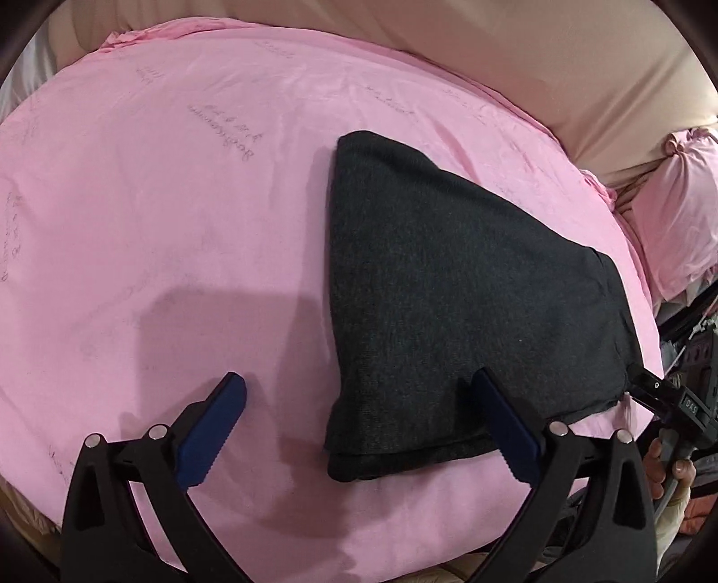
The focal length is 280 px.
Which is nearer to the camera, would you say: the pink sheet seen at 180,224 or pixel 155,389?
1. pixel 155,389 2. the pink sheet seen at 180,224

1

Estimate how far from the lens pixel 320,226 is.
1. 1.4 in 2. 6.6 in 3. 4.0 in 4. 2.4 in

2

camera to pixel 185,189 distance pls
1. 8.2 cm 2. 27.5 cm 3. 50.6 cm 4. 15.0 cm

4

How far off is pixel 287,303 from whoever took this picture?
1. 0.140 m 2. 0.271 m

1

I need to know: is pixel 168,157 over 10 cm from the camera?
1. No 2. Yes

2

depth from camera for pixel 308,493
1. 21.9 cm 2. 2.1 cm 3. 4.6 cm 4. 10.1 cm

4

